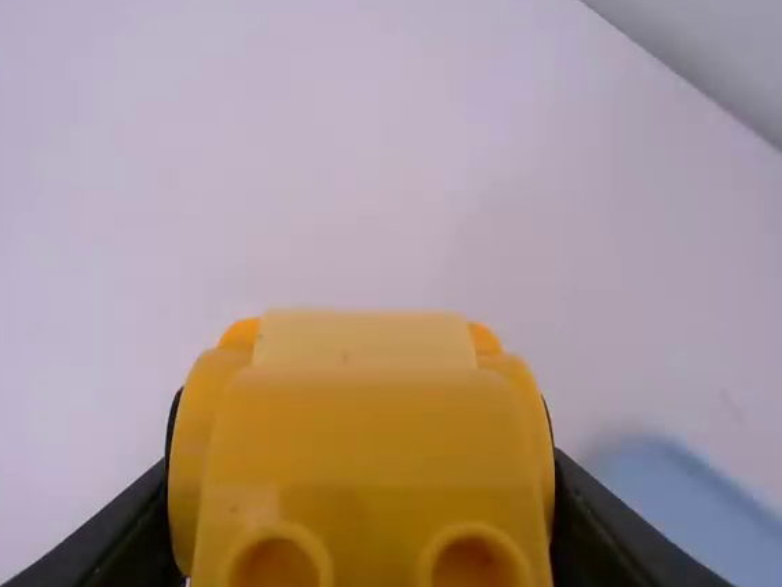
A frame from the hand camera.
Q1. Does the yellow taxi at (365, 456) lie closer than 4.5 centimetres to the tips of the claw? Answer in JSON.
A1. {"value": true}

